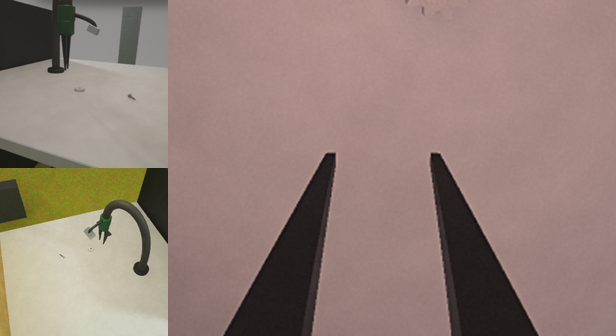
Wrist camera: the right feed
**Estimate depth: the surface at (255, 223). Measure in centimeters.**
27.1cm.

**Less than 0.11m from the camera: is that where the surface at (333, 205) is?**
No.

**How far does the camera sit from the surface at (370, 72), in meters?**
0.213m.

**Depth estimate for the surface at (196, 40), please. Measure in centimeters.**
19.8cm.

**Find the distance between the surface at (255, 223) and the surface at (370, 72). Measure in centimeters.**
13.1cm.

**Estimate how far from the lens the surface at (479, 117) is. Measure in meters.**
0.231m.

